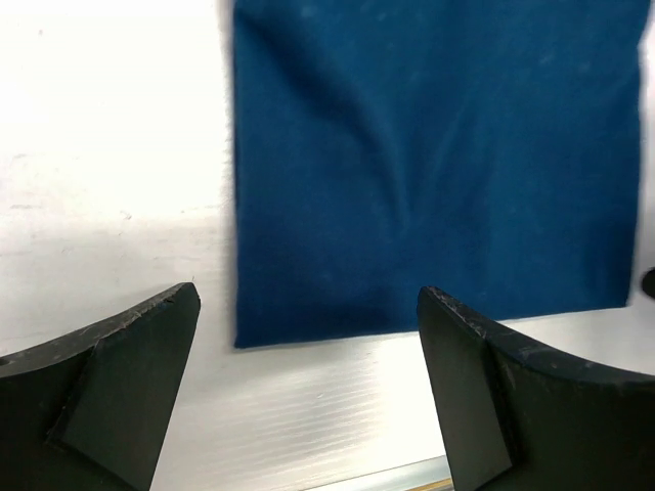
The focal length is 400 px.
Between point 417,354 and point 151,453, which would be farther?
point 417,354

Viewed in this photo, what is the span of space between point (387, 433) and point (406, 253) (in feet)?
0.294

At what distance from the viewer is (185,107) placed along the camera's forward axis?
0.154m

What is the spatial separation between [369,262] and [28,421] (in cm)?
13.7

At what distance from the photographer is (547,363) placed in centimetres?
7.5

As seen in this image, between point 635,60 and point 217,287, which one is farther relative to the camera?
point 635,60

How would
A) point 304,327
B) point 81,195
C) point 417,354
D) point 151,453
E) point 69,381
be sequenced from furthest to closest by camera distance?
point 417,354 > point 304,327 > point 81,195 > point 151,453 > point 69,381

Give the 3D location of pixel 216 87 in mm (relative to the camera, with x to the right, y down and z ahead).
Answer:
(-40, -64, 157)

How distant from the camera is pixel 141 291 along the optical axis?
157mm

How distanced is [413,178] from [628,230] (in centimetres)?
14.0

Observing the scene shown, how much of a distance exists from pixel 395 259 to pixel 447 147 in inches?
2.27

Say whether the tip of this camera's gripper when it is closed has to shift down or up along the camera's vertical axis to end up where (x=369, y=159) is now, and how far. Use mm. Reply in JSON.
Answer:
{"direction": "up", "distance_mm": 56}

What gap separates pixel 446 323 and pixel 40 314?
0.469ft

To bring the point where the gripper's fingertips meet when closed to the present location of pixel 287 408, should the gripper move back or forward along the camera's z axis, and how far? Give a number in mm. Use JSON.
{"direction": "forward", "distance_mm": 30}

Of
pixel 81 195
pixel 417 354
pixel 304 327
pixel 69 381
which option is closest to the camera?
pixel 69 381

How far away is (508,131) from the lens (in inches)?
7.60

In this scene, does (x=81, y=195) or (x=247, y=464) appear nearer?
(x=81, y=195)

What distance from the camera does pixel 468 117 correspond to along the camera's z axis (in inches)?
7.33

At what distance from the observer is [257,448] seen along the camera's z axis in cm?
17.7

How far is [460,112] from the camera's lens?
185 millimetres

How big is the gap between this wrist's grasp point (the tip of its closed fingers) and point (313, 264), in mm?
26

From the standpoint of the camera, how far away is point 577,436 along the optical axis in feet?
0.190

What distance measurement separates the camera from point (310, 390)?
0.182 m

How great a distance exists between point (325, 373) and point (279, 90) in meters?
0.124

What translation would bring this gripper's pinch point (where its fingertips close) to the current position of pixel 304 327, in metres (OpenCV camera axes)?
(-0.001, 0.017, 0.025)

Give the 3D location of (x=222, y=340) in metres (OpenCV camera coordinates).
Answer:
(-0.041, 0.038, 0.168)

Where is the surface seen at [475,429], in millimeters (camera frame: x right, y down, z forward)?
(37, 42, 94)
